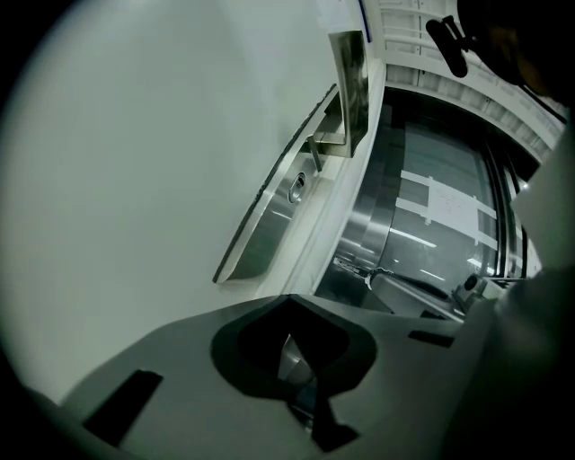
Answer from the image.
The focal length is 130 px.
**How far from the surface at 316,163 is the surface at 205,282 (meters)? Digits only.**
0.188

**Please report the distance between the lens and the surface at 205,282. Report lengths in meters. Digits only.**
0.102

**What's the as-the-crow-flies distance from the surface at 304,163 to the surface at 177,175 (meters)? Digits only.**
0.130

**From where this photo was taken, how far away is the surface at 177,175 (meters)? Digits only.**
0.062

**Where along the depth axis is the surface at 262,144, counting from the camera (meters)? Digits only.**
0.106

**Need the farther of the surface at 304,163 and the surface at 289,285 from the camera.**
surface at 289,285

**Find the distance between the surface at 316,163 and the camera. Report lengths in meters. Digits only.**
0.170

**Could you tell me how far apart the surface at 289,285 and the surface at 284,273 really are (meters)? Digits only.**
0.021

